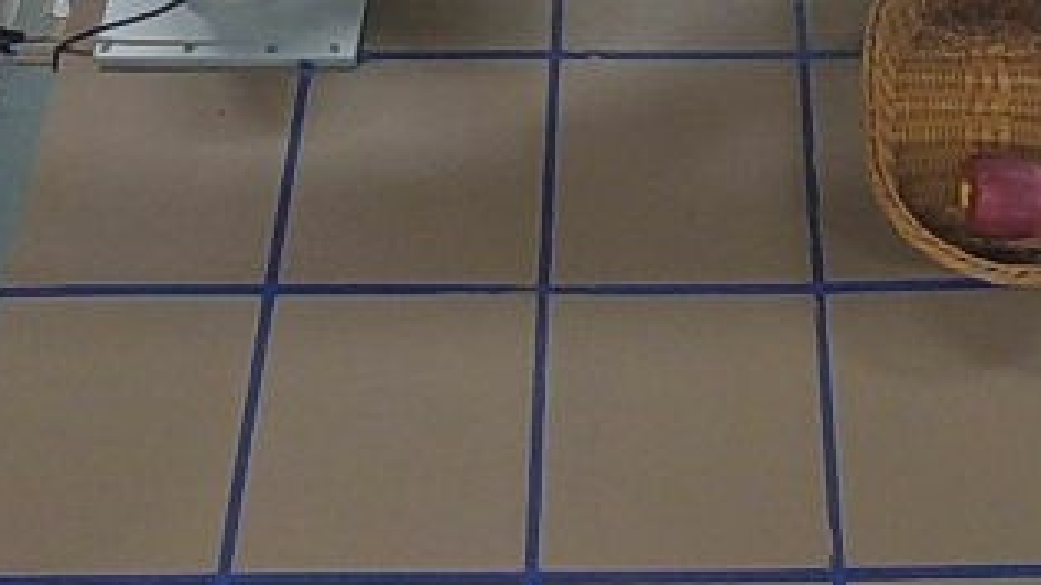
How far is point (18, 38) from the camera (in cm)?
215.6
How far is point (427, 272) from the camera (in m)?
1.071
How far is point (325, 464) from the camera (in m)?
0.988
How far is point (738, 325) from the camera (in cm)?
104.6
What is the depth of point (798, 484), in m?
0.977
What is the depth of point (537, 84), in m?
1.163
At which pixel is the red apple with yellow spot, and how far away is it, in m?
(1002, 199), 1.008 m
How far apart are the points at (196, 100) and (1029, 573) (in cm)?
84.1
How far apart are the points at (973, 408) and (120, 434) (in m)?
0.702
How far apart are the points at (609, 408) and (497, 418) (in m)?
0.093
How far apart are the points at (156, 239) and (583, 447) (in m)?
0.429
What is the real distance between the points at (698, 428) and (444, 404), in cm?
21.1
